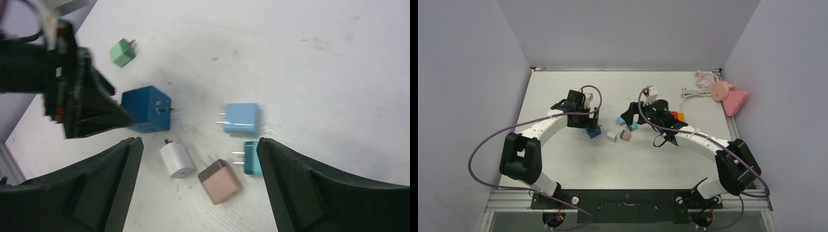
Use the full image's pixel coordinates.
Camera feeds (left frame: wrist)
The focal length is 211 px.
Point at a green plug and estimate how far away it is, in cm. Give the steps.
Location: (120, 52)
Endpoints: (112, 61), (134, 42)
Apparent span = √((134 - 112)² + (61 - 42)²) = 29 px
Physical span ≈ 6.3 cm
Distance = focal length · physical span / apparent span = 211 · 6.3 / 29 = 45.8 cm
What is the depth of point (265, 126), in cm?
29.0
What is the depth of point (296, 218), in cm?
9.0
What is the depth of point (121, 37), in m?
0.49
